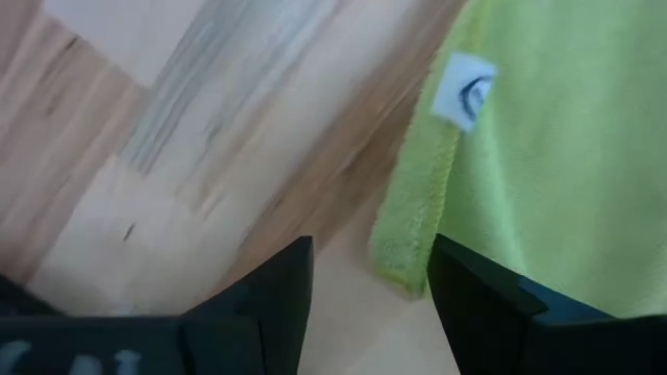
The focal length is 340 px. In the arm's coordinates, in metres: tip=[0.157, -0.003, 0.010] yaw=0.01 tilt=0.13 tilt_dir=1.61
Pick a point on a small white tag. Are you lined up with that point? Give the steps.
Small white tag: at (469, 77)
Going straight down, the gripper lands at: (362, 225)
Offset right in the image ≈ 0.032 m
Offset up in the image ≈ 0.055 m
Image right, in the arm's axes = (cos(yaw), sin(yaw)) = (cos(0.01), sin(0.01)) = (1.000, 0.010)
Image up, in the arm's axes = (-sin(yaw), cos(yaw)) = (-0.010, 1.000)
Move = offset right * image right + offset up * image up = 0.032 * (1.000, 0.010) + 0.055 * (-0.010, 1.000) = (0.031, 0.055) m
New position = tip + move = (0.157, -0.003) + (0.031, 0.055) = (0.188, 0.052) m
Distance to move = sqrt(0.031^2 + 0.055^2) = 0.063 m
Lined up (within 0.02 m)? 0.063 >= 0.02, so no
